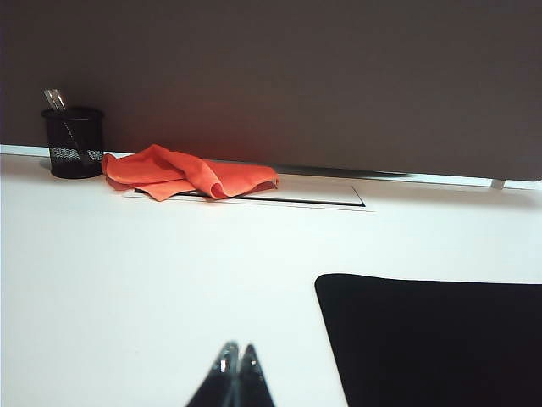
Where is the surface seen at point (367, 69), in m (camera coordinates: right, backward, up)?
(0.155, -0.665, 0.232)

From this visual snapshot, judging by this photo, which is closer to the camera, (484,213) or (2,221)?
(2,221)

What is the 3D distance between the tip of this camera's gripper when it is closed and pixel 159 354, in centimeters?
25.3

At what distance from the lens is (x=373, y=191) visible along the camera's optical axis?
71.1cm

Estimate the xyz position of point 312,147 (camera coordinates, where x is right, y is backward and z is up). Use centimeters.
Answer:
(6.5, -72.5, 10.8)

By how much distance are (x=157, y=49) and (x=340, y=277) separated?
47.4cm

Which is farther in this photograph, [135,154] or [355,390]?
[135,154]

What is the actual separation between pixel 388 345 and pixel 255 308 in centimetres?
12.9

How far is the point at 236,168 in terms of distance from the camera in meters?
0.694

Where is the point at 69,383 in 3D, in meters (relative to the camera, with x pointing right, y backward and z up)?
(-0.153, -0.284, -0.132)

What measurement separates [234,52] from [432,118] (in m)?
0.375

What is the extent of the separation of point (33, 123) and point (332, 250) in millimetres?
570

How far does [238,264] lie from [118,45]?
431mm

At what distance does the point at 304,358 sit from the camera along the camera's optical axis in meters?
0.329

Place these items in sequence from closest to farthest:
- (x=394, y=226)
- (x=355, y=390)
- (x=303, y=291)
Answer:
(x=355, y=390) → (x=303, y=291) → (x=394, y=226)

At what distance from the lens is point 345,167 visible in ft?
2.454

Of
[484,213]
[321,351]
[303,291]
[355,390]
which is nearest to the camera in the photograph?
[355,390]

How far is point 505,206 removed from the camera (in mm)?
706

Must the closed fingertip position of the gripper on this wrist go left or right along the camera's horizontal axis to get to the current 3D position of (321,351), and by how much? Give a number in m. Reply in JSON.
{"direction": "right", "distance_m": 0.047}

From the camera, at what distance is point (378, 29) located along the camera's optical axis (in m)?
0.637

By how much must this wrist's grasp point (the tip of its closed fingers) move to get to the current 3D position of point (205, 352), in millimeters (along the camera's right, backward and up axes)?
(-52, -229, -86)

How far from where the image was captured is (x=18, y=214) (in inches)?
19.79

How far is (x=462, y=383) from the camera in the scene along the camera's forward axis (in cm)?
31.5

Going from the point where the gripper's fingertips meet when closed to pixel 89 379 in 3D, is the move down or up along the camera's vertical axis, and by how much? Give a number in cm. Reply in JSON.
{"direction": "down", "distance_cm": 9.3}

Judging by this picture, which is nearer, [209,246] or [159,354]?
[159,354]

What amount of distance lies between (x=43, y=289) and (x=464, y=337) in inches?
16.03

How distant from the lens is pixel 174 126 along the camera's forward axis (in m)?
0.695
